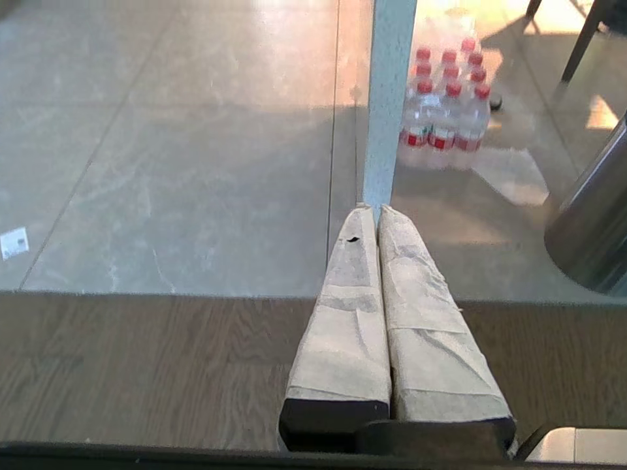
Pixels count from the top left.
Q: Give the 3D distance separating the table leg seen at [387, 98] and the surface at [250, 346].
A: Somewhere around 51.4 cm.
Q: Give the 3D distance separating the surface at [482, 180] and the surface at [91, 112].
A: Somewhere around 109.1 cm.
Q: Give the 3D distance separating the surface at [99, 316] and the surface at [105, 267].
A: Somewhere around 11.8 cm.
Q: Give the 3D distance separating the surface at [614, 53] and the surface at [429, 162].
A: Somewhere around 89.3 cm.
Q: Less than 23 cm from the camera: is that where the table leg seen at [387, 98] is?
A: no
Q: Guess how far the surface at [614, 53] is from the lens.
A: It's roughly 135.7 cm from the lens.
